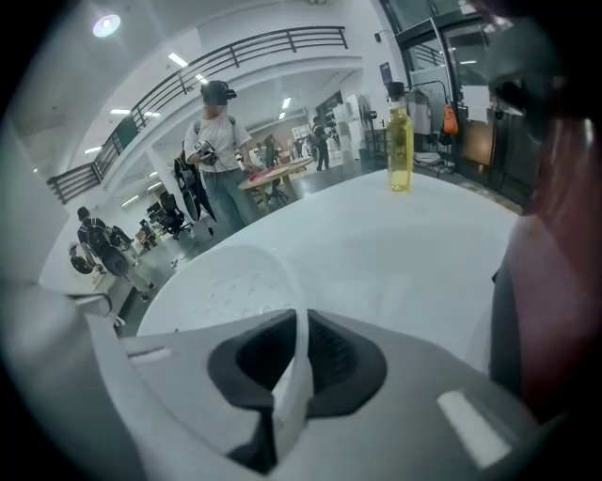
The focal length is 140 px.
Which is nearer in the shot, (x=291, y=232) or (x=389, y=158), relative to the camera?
(x=291, y=232)

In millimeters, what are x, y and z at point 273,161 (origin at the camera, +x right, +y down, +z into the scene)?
(-479, -1347, 2135)

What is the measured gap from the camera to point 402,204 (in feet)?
0.741

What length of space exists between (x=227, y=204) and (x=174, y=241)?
3.433 meters

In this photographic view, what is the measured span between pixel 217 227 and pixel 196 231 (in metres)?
0.972

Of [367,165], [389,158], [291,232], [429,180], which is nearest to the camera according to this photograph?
[291,232]

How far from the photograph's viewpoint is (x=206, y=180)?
3.205 ft

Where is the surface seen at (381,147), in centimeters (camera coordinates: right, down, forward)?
(183.0, -221.8, 267.8)

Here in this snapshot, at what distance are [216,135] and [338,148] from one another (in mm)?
4604

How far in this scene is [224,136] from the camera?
841mm

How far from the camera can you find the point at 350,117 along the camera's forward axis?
298.3cm

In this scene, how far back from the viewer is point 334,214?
0.831 feet

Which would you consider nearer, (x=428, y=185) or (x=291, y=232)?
(x=291, y=232)

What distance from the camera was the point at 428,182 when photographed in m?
0.261

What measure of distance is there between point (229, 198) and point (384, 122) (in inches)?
145.20

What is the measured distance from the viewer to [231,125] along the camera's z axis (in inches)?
33.83

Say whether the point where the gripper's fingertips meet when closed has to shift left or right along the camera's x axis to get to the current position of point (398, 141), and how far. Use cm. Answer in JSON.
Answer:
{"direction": "right", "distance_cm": 18.2}

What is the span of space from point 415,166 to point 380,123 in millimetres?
1397

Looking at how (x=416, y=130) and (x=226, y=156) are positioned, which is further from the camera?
(x=416, y=130)

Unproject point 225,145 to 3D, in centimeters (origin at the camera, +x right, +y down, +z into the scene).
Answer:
(-58.6, -74.4, 88.0)

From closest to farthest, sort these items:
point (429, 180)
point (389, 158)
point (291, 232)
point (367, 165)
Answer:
point (291, 232)
point (389, 158)
point (429, 180)
point (367, 165)

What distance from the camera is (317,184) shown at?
2.727m

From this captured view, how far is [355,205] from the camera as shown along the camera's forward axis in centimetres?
26.0

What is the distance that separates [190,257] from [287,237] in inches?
104.31

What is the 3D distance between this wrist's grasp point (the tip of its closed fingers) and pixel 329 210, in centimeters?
20.4

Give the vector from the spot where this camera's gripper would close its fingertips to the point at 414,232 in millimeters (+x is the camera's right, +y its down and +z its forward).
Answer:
(167, -68, 66)
